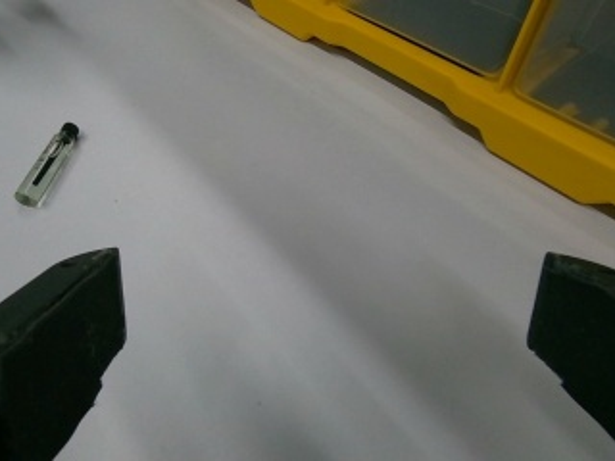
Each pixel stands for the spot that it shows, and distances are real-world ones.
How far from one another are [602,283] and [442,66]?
0.558 ft

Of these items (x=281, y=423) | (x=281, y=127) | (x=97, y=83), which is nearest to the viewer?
(x=281, y=423)

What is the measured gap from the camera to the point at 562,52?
0.178 m

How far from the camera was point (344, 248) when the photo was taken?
0.178 m

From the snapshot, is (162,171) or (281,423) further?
(162,171)

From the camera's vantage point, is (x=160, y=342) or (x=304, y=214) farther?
(x=304, y=214)

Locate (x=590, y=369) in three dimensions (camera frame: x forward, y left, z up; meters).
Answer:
(0.079, -0.052, -0.025)

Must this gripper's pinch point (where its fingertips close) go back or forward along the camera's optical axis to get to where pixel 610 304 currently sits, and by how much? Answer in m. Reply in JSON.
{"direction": "back", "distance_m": 0.038}

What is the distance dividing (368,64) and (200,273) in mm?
173

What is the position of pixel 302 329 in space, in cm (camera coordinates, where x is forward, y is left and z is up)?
(15.5, 0.2, -3.7)

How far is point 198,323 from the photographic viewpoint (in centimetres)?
15.6

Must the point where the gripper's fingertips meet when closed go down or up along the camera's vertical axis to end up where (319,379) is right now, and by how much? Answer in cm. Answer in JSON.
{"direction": "down", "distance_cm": 4.5}

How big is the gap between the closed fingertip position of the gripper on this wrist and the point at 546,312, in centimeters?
5.4

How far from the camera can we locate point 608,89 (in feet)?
0.570

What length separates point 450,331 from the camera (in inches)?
6.15

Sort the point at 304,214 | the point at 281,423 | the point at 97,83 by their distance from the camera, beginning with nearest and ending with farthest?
1. the point at 281,423
2. the point at 304,214
3. the point at 97,83

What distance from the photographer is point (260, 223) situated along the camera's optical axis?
0.185 metres

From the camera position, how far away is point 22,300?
64 mm

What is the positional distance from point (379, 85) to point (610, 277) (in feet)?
0.638

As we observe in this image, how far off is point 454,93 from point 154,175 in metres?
0.155

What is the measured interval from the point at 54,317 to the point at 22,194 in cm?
15.3

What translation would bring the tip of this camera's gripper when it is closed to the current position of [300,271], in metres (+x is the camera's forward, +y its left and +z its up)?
(0.058, 0.005, -0.010)

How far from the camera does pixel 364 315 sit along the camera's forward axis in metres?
0.159

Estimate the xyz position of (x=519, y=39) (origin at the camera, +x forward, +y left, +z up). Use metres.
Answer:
(0.183, -0.090, 0.082)

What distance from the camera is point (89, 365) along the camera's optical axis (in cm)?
7.3

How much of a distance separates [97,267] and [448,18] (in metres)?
0.205

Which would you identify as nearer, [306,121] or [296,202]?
[296,202]
